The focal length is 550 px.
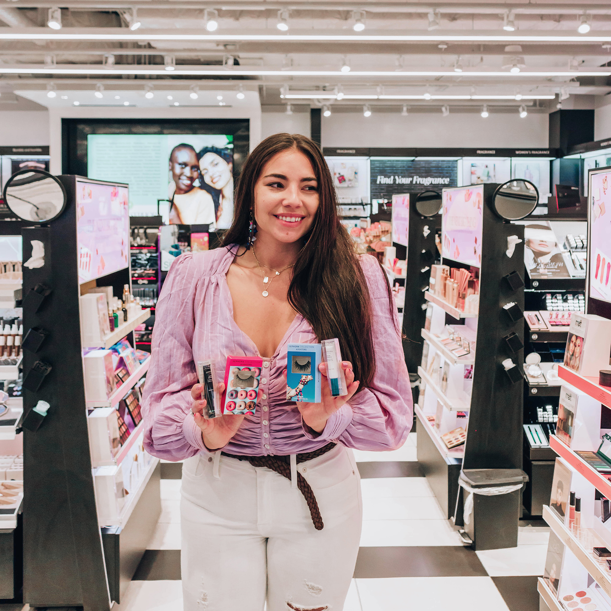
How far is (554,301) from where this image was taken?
3406 millimetres

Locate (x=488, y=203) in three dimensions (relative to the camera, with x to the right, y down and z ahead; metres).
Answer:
(0.96, -0.54, 2.88)

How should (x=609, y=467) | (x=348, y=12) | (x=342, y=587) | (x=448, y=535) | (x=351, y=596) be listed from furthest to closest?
1. (x=348, y=12)
2. (x=448, y=535)
3. (x=351, y=596)
4. (x=609, y=467)
5. (x=342, y=587)

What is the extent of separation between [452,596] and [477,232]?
1848mm

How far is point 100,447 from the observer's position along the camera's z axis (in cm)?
234

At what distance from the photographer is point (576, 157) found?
9.91m

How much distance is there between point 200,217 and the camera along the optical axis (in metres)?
9.90

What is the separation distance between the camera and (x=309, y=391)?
3.75 feet

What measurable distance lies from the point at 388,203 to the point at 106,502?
5337 millimetres

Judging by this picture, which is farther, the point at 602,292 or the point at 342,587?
the point at 602,292

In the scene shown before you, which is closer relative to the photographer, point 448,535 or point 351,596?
point 351,596

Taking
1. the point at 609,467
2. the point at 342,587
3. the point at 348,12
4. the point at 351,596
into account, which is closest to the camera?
the point at 342,587

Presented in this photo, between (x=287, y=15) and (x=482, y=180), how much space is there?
610 centimetres

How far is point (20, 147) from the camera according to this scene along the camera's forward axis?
9.97 meters

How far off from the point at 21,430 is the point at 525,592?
2.40 meters

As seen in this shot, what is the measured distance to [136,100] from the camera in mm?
9070

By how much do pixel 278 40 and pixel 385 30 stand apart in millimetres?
1106

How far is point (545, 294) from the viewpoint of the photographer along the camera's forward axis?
341 centimetres

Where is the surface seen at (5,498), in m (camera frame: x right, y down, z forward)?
(-1.33, 0.86, 2.45)

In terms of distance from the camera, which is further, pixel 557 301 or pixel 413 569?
pixel 557 301

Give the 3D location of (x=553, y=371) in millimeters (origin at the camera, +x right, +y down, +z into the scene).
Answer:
(1477, 394, 3285)

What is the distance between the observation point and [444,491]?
3.34 metres

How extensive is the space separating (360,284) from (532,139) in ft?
34.4
